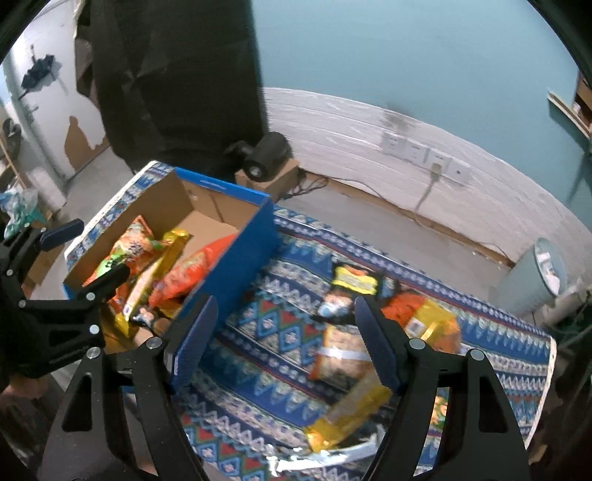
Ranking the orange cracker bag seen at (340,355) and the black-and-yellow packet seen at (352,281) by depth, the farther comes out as the black-and-yellow packet.
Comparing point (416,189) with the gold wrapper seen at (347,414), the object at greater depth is point (416,189).
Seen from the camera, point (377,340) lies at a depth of 8 centimeters.
